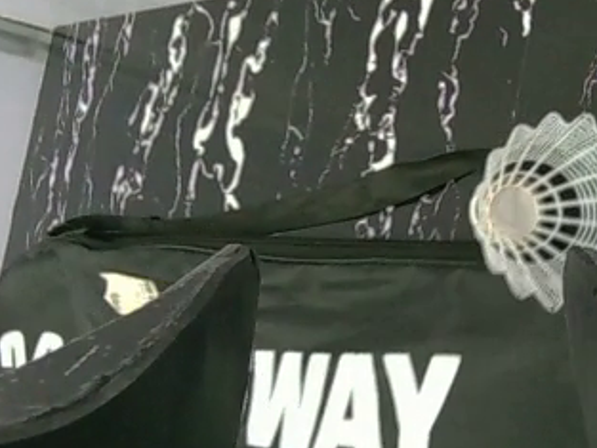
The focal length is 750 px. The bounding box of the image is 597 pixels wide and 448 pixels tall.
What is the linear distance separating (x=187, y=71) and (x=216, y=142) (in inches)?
3.01

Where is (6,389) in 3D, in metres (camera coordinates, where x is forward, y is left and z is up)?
(0.087, 0.031, -0.017)

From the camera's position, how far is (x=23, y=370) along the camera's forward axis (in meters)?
0.10

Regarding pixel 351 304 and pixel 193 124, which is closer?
pixel 351 304

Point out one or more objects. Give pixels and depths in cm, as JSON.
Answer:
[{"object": "shuttlecock", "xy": [569, 204], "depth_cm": 24.3}, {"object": "bag", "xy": [378, 420], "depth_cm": 33.9}]

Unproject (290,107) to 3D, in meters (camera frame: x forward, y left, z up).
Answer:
(0.441, 0.004, 0.068)

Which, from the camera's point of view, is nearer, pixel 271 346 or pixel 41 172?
pixel 271 346

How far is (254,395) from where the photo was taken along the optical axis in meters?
0.42

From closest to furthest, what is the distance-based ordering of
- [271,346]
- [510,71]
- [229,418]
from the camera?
[229,418] < [510,71] < [271,346]

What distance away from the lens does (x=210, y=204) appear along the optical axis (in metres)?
0.49

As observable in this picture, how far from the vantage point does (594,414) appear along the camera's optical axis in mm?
125

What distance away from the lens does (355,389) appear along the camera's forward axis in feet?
1.16

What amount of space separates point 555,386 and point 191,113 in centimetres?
34.2

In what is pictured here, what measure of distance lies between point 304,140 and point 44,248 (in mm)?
326

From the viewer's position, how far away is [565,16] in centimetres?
29.5

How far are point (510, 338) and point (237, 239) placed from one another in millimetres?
209

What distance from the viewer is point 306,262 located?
1.313ft

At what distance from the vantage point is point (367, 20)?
15.64 inches
